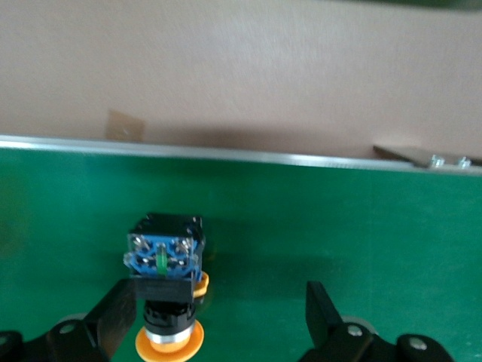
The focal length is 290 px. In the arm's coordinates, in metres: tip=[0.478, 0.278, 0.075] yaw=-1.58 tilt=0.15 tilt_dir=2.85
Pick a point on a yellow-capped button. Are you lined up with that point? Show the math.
Yellow-capped button: pixel (164, 298)
Where the gripper would land: (225, 277)
Gap right in the picture ≈ -0.029 m
Gap up in the picture ≈ 0.004 m
Picture right, in the arm's axes = (cos(yaw), sin(yaw)) = (cos(-1.58), sin(-1.58)) = (-0.009, -1.000)
Picture up, in the arm's axes = (-sin(yaw), cos(yaw)) = (1.000, -0.009)
Move = gap right × picture right + gap up × picture up = -0.029 × (-0.009, -1.000) + 0.004 × (1.000, -0.009) = (0.004, 0.029) m
New position = tip + move = (0.478, 0.278) + (0.004, 0.029) = (0.482, 0.307) m
Length of the move = √(0.004² + 0.029²) = 0.029 m
Lined up (within 0.02 m)? 0.029 ≥ 0.02, so no
